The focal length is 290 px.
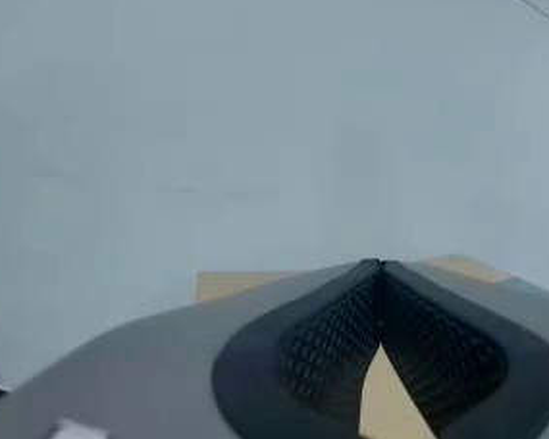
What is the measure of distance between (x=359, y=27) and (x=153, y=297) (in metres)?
1.092

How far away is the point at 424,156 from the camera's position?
3.189 feet

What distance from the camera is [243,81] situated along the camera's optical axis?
815 millimetres

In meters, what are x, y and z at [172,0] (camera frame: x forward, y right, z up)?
(0.716, -0.344, 0.596)

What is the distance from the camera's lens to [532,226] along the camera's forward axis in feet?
3.953

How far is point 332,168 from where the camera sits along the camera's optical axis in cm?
92.6

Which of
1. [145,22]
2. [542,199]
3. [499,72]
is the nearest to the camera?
[145,22]

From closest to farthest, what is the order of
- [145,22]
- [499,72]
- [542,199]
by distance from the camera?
[145,22]
[499,72]
[542,199]

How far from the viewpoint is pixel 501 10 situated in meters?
0.848

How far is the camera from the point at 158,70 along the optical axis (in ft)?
2.537

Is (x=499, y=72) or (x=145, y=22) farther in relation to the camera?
(x=499, y=72)

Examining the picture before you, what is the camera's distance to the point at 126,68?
29.86 inches

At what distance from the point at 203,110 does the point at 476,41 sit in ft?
3.768

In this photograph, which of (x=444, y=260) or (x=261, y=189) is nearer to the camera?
(x=261, y=189)

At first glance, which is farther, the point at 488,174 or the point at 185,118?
the point at 488,174

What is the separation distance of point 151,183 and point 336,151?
56.2 centimetres

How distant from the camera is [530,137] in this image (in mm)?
1057

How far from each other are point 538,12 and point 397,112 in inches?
48.08

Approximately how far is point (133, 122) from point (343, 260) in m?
0.779

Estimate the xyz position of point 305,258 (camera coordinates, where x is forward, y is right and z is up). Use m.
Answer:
(0.991, 0.097, -0.130)

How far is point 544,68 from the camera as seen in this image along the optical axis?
970 mm

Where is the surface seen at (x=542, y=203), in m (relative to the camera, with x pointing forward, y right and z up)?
(1.184, 1.426, -0.014)

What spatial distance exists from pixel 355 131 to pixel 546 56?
1.317m
